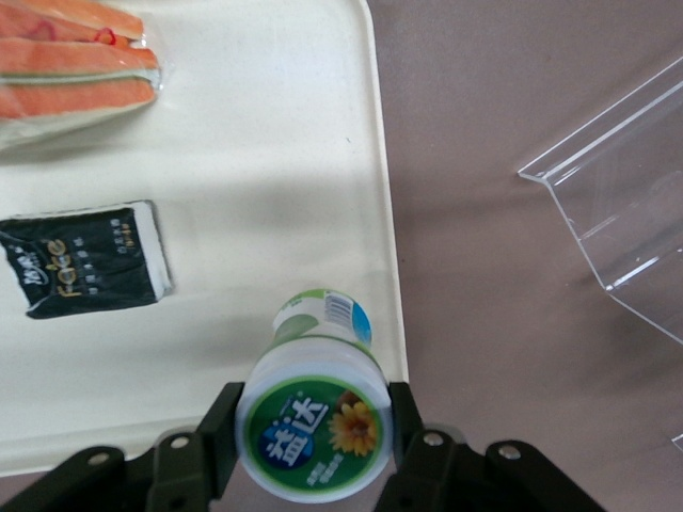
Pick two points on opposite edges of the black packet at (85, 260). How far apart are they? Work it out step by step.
Actual size ≈ 5.3 cm
Endpoints: (79, 212), (92, 312)
Size in pixels = sqrt((92 - 79)^2 + (312 - 212)^2) = 101 px
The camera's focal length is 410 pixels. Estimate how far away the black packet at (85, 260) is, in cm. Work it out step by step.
Distance = focal length * actual size / size in pixels = 410 * 5.3 / 101 = 21.5 cm
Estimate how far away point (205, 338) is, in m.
0.26
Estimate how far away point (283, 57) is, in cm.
21.1
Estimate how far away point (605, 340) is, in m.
0.27
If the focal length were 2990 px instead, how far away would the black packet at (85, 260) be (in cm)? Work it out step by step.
Distance = focal length * actual size / size in pixels = 2990 * 5.3 / 101 = 156.9 cm
